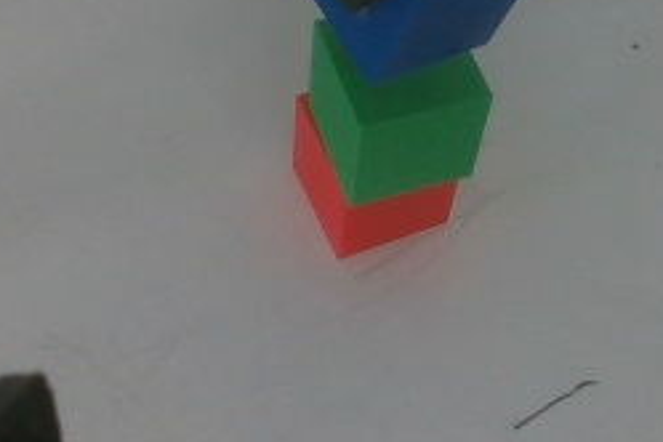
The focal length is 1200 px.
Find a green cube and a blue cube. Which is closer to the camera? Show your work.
Green cube: pixel (403, 126), depth ≈ 41.9 cm
Blue cube: pixel (438, 17), depth ≈ 36.0 cm
Comparison: 36.0 < 41.9
Closer to the camera: blue cube
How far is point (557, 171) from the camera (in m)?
0.542
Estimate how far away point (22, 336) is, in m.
0.465
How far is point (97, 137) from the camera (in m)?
0.528
